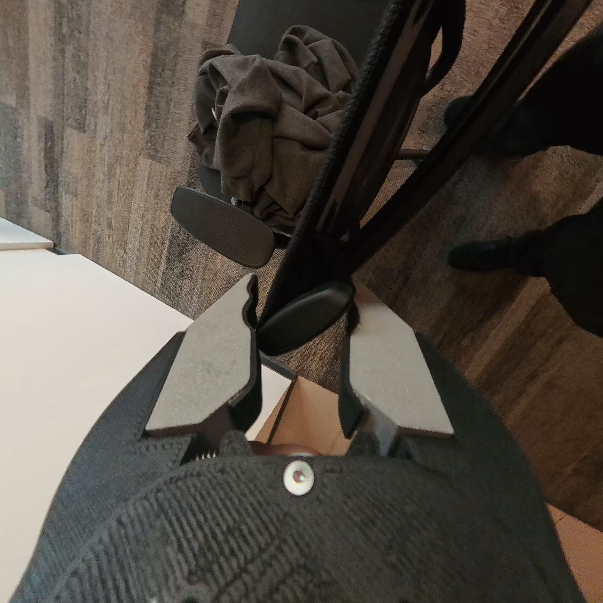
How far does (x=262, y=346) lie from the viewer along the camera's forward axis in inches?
4.23

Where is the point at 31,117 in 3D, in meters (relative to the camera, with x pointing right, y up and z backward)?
(-1.480, 1.005, -1.385)

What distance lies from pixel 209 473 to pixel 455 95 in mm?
1185

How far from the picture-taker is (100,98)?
4.045ft

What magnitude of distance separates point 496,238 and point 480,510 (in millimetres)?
1101

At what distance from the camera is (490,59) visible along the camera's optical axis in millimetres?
789

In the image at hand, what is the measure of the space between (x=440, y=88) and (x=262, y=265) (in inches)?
35.63

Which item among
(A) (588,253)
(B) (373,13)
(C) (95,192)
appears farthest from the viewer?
(C) (95,192)

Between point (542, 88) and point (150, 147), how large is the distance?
1439 mm

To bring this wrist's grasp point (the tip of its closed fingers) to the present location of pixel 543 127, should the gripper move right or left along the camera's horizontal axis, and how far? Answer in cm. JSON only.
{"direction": "right", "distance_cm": 53.4}

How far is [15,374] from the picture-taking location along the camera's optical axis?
77.0 centimetres

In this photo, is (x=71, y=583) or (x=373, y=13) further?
(x=373, y=13)

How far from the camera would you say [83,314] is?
1104mm

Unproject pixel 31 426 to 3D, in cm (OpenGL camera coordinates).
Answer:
(-71.3, -32.9, -66.7)

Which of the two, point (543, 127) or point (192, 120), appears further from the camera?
point (192, 120)

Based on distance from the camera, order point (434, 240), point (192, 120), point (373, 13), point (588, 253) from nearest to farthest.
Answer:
point (588, 253), point (373, 13), point (434, 240), point (192, 120)

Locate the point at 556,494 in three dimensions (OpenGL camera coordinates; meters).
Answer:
(1.035, -0.783, -1.025)

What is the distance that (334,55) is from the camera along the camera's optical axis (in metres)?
0.495

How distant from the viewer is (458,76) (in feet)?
2.695

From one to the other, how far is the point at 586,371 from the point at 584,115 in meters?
0.900

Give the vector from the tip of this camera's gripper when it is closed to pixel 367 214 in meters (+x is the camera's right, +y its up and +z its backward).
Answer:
(0.262, 0.333, -0.854)

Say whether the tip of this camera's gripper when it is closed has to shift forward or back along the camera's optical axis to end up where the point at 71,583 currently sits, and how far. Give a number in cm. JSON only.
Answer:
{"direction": "back", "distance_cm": 11.4}

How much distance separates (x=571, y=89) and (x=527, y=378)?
926 millimetres

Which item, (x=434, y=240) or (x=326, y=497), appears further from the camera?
(x=434, y=240)

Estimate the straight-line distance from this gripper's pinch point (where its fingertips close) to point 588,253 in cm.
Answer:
42.0

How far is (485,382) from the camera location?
1.013m

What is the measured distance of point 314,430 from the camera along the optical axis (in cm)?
130.7
